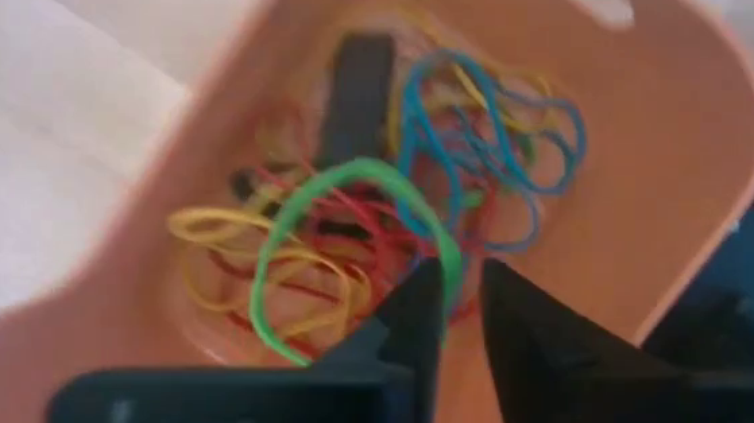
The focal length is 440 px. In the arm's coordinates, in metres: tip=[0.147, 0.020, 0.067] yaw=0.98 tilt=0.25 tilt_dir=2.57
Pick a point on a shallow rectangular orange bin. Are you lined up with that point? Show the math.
Shallow rectangular orange bin: at (654, 76)
Where the gripper would land: (447, 229)
Offset right in the picture ~ 0.059 m
Offset up in the picture ~ 0.053 m
Picture right, in the arm's axes = (cos(yaw), sin(yaw)) = (cos(0.98), sin(0.98)) = (0.557, 0.830)
Picture up, in the arm's axes = (-sin(yaw), cos(yaw)) = (-0.830, 0.557)
Move = offset right * picture right + offset up * picture up = 0.059 * (0.557, 0.830) + 0.053 * (-0.830, 0.557) = (-0.011, 0.078) m
Target = tip + move = (0.147, 0.020) + (-0.011, 0.078) = (0.136, 0.098) m
Length of the move = sqrt((-0.011)**2 + 0.078**2) = 0.079 m
Lined up (within 0.02 m)? 0.079 >= 0.02, so no
